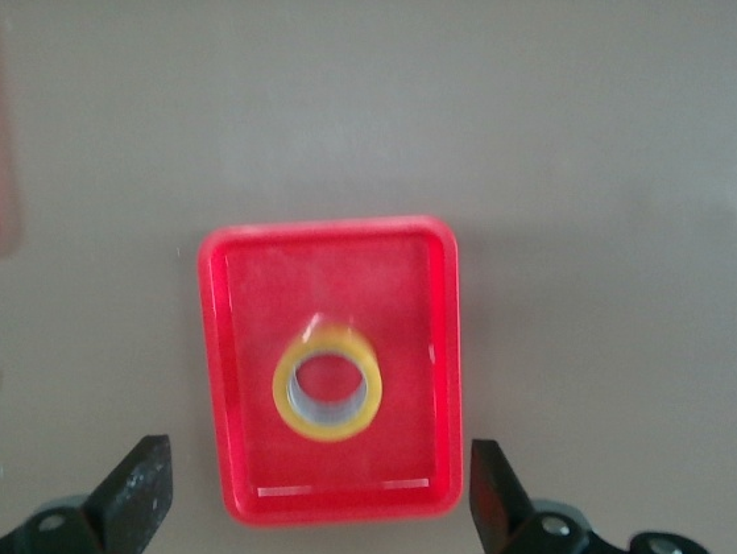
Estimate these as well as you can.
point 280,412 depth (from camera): 52.4 centimeters
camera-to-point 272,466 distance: 58.7 centimeters
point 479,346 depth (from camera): 57.3 centimeters
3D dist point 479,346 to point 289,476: 26.4 centimeters
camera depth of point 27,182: 52.7 centimeters
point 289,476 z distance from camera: 59.0 centimeters
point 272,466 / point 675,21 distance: 64.6 centimeters
